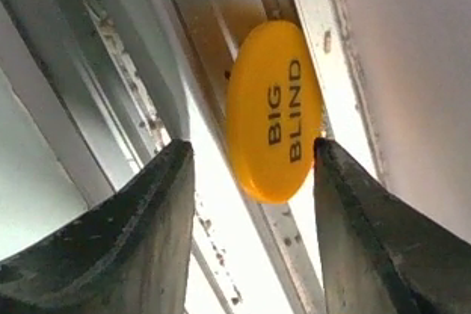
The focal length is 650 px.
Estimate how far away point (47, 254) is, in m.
0.08
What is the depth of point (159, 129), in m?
0.15
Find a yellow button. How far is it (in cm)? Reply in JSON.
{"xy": [275, 94], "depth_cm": 16.7}
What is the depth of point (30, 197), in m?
0.13
